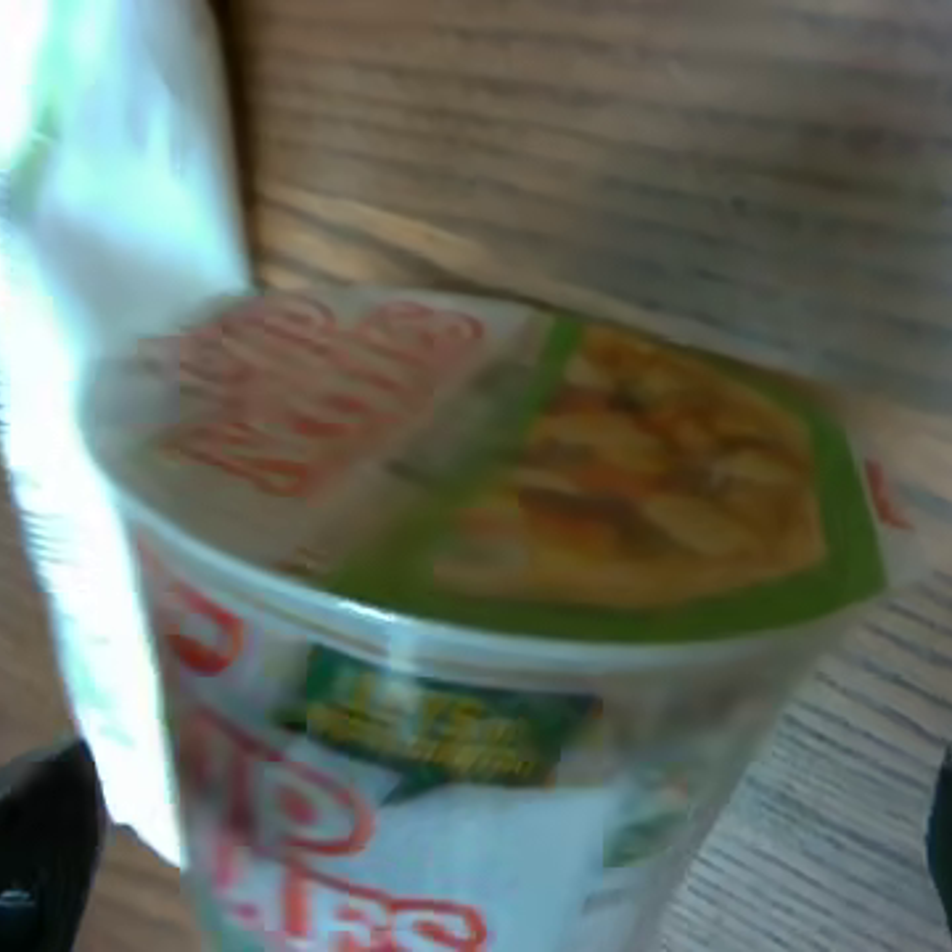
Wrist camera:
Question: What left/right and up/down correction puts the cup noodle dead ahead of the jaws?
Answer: left: 0.3cm, up: 2.0cm

